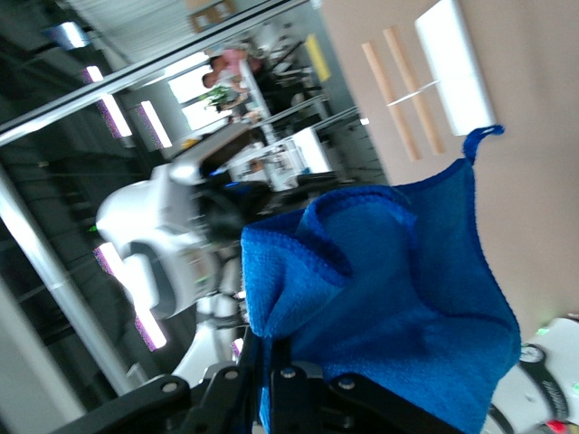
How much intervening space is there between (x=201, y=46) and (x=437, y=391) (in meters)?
1.104

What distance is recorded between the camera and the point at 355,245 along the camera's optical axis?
0.527 ft

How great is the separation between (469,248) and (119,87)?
1.104m

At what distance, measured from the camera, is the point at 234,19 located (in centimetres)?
102.1

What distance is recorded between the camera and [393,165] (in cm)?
111.6

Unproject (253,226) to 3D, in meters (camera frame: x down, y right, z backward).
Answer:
(0.004, -0.017, -0.153)

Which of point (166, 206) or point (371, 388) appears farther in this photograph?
point (166, 206)

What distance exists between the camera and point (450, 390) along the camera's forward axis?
153mm

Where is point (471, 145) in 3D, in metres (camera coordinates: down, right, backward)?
(-0.044, 0.108, -0.209)

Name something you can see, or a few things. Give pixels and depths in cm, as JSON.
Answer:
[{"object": "towel", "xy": [389, 298], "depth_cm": 16.7}]

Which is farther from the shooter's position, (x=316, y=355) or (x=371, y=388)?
(x=316, y=355)

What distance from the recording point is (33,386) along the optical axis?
2.212m

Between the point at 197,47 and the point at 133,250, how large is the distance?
93.6 cm

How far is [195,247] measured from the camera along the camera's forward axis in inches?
10.99

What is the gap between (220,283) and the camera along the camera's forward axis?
1.043 ft

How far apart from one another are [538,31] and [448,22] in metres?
0.168

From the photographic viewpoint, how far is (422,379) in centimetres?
15.3

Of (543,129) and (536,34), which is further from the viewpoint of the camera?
(543,129)
